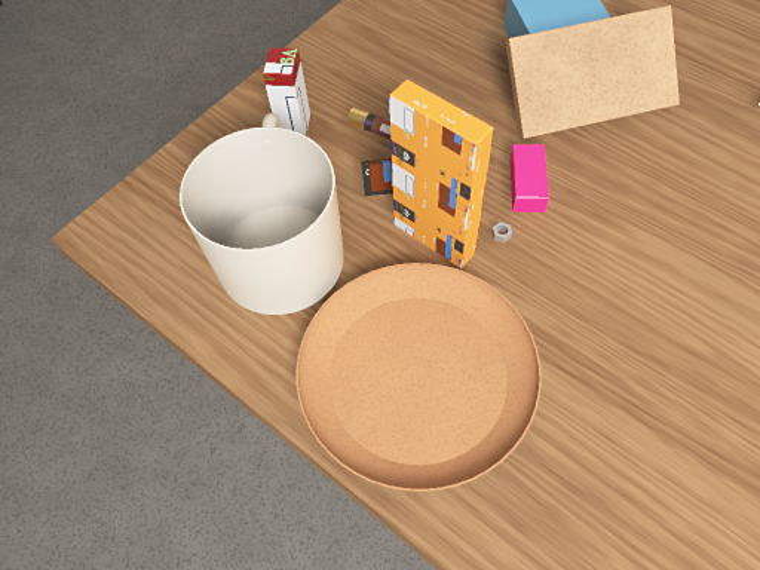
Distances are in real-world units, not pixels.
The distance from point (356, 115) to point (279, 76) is 7.9 centimetres.
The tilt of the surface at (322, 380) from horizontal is 26 degrees.
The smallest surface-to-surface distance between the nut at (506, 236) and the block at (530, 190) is 1.7 centimetres.
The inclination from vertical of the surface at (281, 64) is 90 degrees.
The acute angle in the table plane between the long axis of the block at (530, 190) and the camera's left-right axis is 87 degrees.
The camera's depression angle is 60 degrees.
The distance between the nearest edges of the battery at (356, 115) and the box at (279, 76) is 3.3 centimetres.
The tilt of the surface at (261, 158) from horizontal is 89 degrees.
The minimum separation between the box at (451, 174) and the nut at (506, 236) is 1.9 centimetres.
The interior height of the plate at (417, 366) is 1.6 centimetres.
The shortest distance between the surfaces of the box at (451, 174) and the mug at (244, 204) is 4.0 centimetres.
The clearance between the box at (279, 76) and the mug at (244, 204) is 2.8 centimetres.
